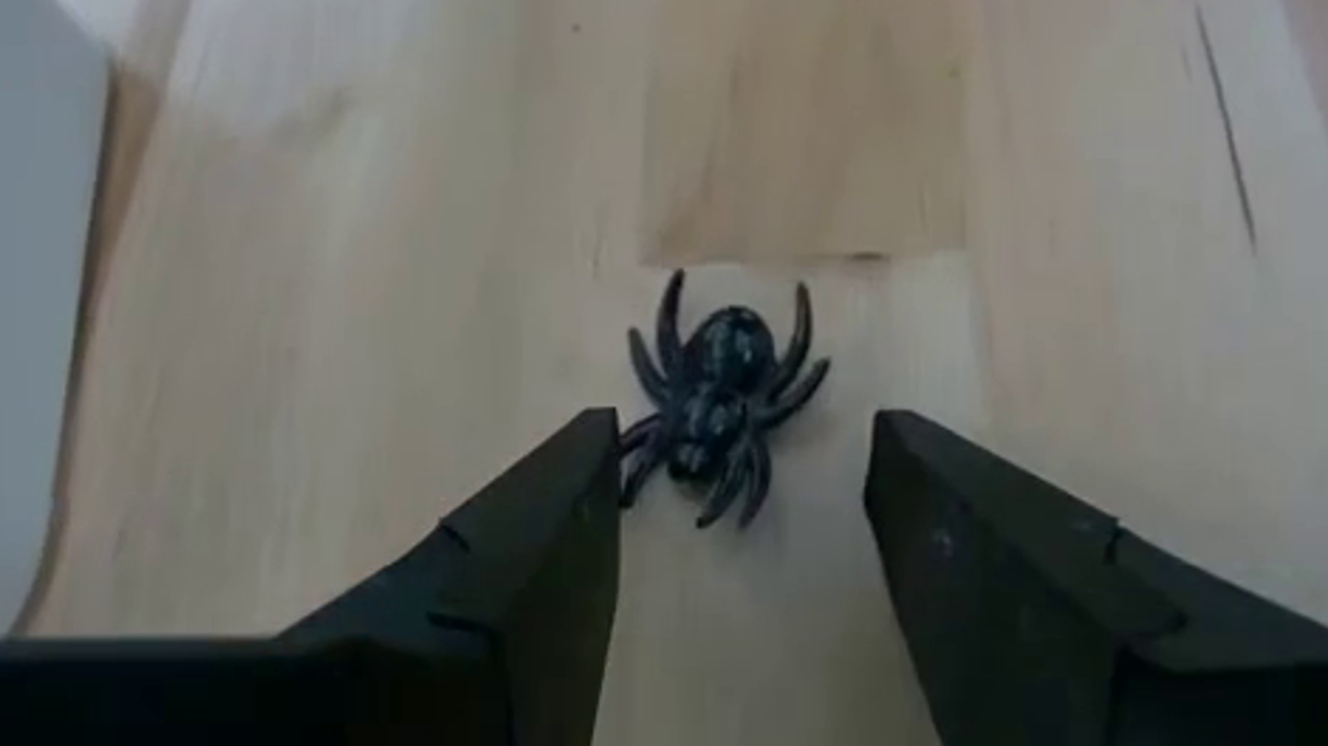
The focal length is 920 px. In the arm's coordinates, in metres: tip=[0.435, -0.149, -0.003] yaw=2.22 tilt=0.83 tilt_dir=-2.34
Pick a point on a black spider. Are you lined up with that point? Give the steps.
Black spider: at (719, 397)
Spot straight below the gripper: (754, 454)
Offset right in the picture ≈ -0.005 m
Offset up in the picture ≈ 0.007 m
Picture right, in the arm's axes = (cos(yaw), sin(yaw)) = (cos(2.22), sin(2.22)) = (-0.605, 0.797)
Picture up, in the arm's axes = (-sin(yaw), cos(yaw)) = (-0.797, -0.605)
Move = offset right × picture right + offset up × picture up = -0.005 × (-0.605, 0.797) + 0.007 × (-0.797, -0.605) = (-0.003, -0.008) m
Goal = tip + move = (0.435, -0.149) + (-0.003, -0.008) = (0.432, -0.157) m
Distance to move = √((-0.003)² + (-0.008)²) = 0.009 m
Lined up (within 0.02 m)? 0.009 < 0.02, so yes
